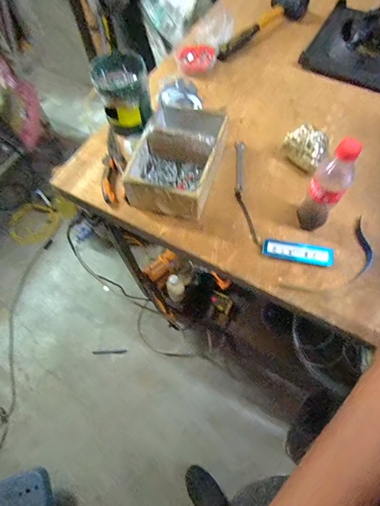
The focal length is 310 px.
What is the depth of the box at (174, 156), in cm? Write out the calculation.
Edge pixels: (191, 109), (155, 213)
True span ≈ 21.5 cm
Span in pixels = √((191 − 155)² + (213 − 109)²) = 110 px
Depth = focal length × true span / span in pixels = 310 × 21.5 / 110 = 60.6 cm
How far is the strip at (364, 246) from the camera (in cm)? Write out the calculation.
Edge pixels: (360, 216), (365, 271)
True span ≈ 10.1 cm
Span in pixels = √((365 − 360)² + (271 − 216)²) = 55 px
Depth = focal length × true span / span in pixels = 310 × 10.1 / 55 = 56.9 cm
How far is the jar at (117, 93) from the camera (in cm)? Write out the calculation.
Edge pixels: (113, 51), (132, 135)
True span ≈ 18.5 cm
Span in pixels = √((132 − 113)² + (135 − 51)²) = 86 px
Depth = focal length × true span / span in pixels = 310 × 18.5 / 86 = 66.7 cm
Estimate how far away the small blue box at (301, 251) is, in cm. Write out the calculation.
Edge pixels: (262, 247), (333, 258)
True span ≈ 13.0 cm
Span in pixels = √((333 − 262)² + (258 − 247)²) = 72 px
Depth = focal length × true span / span in pixels = 310 × 13.0 / 72 = 56.0 cm
